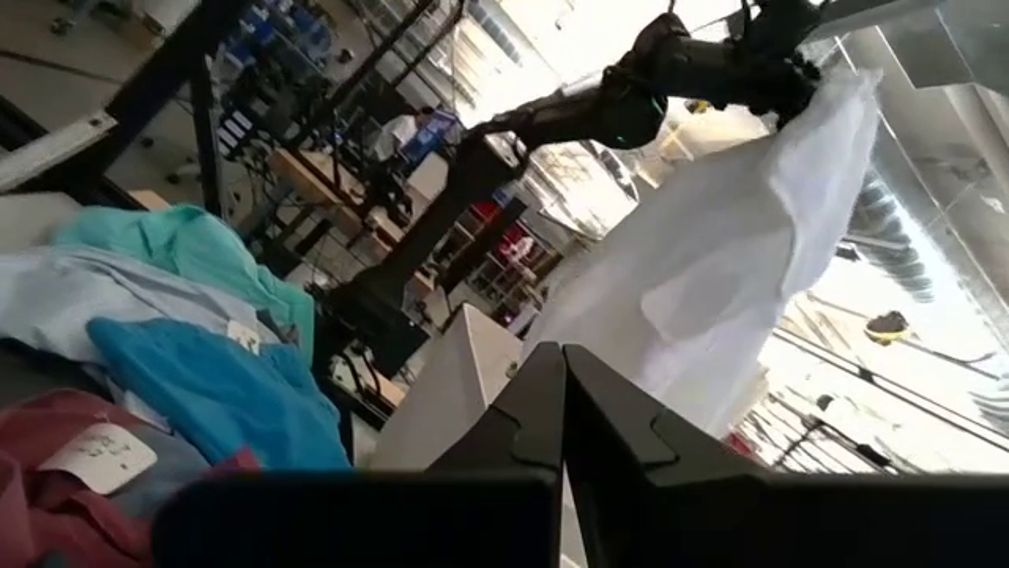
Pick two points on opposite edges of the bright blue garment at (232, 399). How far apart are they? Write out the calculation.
True span ≈ 18.7 cm
Opposite edges: (109, 373), (338, 423)
Span in pixels = √((338 − 109)² + (423 − 373)²) = 234 px
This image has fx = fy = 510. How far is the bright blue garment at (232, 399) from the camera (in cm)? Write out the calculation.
Depth = focal length × true span ÷ span in pixels = 510 × 18.7 ÷ 234 = 40.8 cm
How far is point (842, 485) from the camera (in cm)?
3.3
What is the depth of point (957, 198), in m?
2.866
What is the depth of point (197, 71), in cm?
68.1
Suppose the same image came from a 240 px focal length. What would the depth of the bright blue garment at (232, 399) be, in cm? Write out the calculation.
Depth = focal length × true span ÷ span in pixels = 240 × 18.7 ÷ 234 = 19.2 cm
